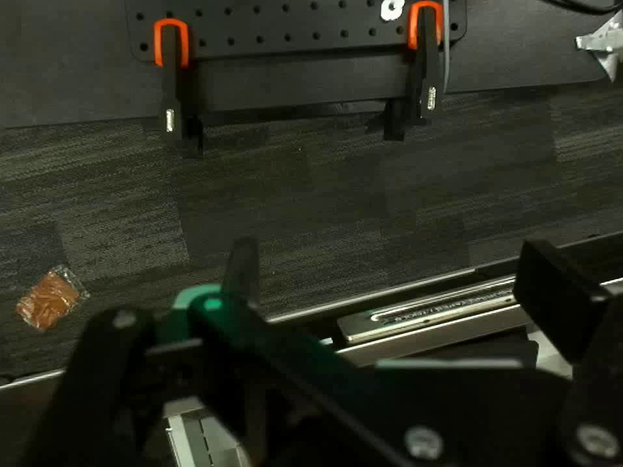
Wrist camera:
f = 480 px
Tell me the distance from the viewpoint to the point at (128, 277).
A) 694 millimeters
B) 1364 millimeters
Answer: B) 1364 millimeters
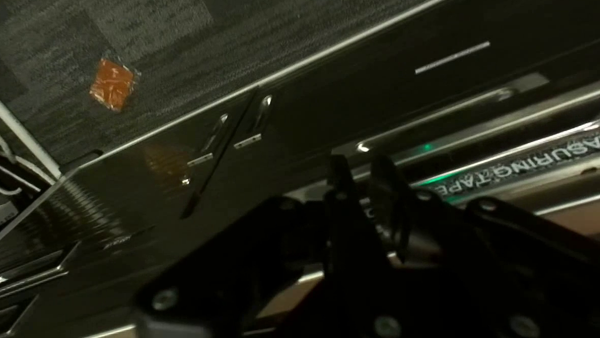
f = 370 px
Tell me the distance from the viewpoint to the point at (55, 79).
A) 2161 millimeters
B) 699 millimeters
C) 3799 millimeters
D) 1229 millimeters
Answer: D) 1229 millimeters
